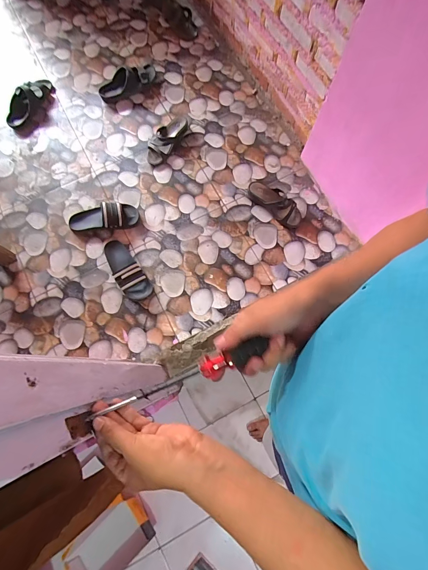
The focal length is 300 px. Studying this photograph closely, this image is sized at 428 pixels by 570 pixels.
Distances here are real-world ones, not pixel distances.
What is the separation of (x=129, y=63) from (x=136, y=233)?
85.1 cm

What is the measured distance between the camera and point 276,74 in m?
1.102

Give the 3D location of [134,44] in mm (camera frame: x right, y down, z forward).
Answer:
(-376, -1134, 1396)

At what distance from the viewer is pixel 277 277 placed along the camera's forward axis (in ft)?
3.528

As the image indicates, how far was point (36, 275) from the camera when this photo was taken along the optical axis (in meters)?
1.088

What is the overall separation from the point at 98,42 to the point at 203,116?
0.687m

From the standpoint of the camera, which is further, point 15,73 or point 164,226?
point 15,73

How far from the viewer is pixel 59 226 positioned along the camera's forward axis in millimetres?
1145

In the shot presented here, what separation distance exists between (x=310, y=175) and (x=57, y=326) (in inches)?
43.31

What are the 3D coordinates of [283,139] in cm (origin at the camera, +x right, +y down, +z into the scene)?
(28.6, -59.4, 120.9)

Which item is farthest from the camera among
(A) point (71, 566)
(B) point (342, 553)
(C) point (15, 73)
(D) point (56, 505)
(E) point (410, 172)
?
(C) point (15, 73)

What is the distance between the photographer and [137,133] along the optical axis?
4.077 ft

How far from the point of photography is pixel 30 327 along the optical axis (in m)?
1.036

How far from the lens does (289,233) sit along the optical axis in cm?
110.9

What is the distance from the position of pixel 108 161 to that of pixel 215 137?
0.452m

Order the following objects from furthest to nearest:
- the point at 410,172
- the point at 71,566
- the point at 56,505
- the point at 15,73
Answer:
the point at 15,73 > the point at 71,566 > the point at 410,172 > the point at 56,505

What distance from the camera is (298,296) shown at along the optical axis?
35.4 centimetres

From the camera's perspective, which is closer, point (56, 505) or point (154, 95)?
point (56, 505)

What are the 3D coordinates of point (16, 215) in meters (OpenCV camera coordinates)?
(-0.774, -0.272, 1.158)

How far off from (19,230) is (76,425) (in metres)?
1.057

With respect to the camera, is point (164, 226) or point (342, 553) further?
point (164, 226)

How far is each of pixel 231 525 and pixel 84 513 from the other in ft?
1.272

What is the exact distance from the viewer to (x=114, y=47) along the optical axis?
138.6 cm
